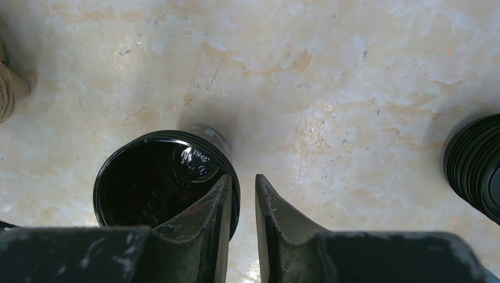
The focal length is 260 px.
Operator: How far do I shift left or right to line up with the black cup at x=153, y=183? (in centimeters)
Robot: Left 7.1 cm
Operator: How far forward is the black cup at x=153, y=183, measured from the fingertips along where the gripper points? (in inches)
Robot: 0.9 in
